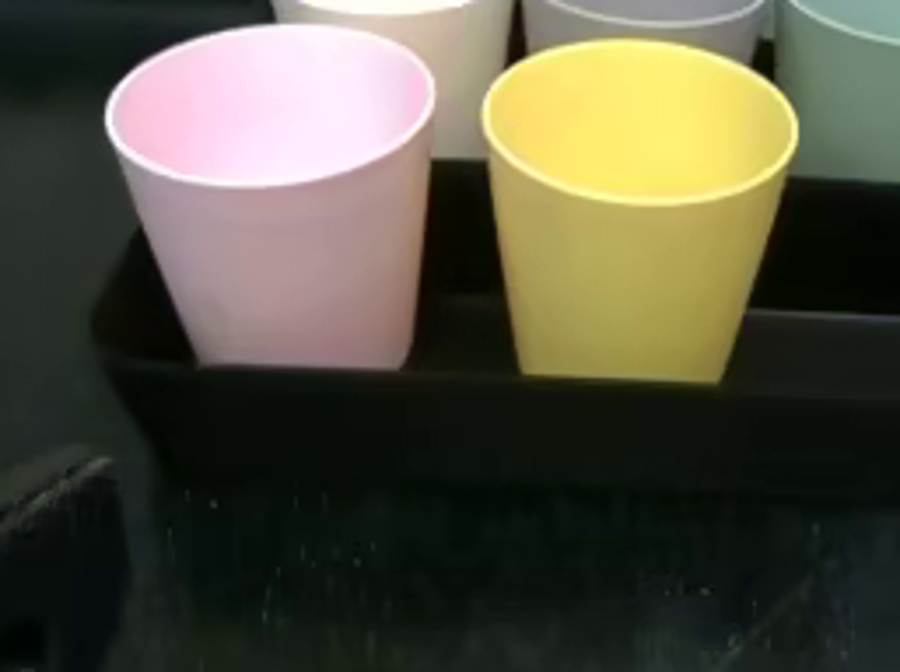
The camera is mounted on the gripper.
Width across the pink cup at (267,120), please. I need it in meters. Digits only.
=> 0.065
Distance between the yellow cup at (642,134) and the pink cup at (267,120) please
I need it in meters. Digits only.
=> 0.099
